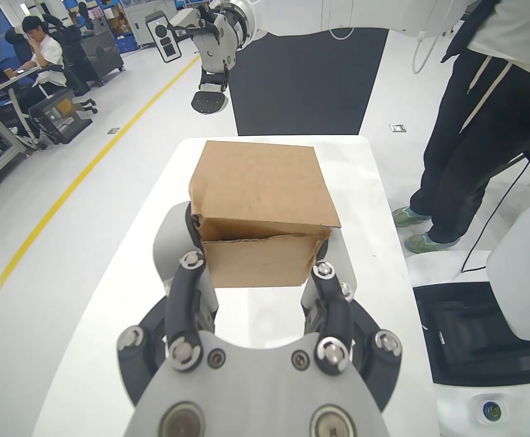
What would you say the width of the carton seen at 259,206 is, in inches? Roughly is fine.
3
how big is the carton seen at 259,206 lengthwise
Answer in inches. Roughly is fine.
4
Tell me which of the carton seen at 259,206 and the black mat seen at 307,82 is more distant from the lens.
black mat
